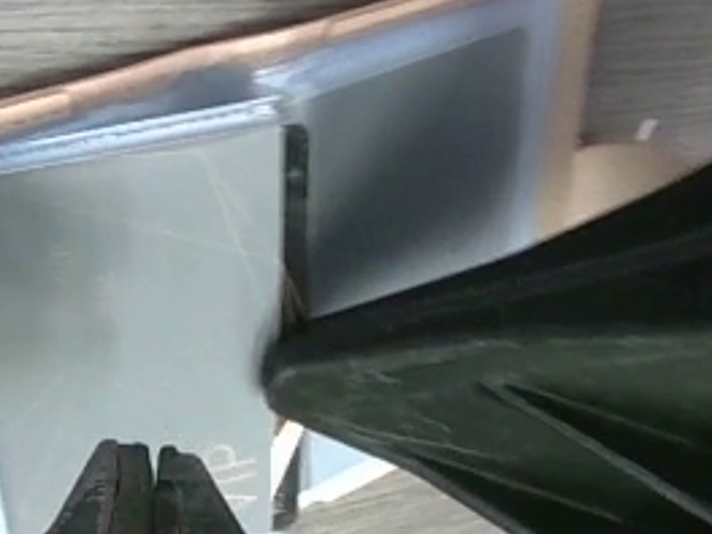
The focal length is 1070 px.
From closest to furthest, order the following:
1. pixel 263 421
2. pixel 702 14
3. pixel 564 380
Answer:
1. pixel 564 380
2. pixel 263 421
3. pixel 702 14

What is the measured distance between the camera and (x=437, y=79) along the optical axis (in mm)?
190

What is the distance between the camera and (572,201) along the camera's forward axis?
0.750 feet

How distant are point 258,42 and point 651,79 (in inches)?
3.74

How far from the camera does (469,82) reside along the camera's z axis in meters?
0.195

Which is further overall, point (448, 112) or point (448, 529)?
point (448, 529)

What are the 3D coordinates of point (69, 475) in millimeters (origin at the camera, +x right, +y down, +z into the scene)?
(-49, 36, 177)

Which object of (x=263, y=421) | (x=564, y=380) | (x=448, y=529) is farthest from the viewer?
(x=448, y=529)

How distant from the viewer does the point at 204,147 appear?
159 millimetres

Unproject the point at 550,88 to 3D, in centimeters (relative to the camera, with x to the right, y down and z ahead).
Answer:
(3.5, -3.3, 20.9)

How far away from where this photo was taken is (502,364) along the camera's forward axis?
16.3 centimetres

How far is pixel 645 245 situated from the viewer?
16.1cm

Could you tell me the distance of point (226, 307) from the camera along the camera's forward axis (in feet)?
0.570

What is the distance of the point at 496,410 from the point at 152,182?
0.064 meters

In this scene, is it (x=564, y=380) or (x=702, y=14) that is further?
(x=702, y=14)

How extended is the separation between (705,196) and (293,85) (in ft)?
0.205

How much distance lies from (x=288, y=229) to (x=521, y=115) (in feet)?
0.190

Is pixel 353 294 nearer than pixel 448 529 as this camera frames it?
Yes

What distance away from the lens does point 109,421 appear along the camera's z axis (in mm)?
174

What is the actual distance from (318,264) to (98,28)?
59mm

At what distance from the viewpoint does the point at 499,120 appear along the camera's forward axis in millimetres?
204

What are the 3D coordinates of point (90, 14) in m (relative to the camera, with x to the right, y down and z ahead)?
(-0.038, -0.036, 0.149)
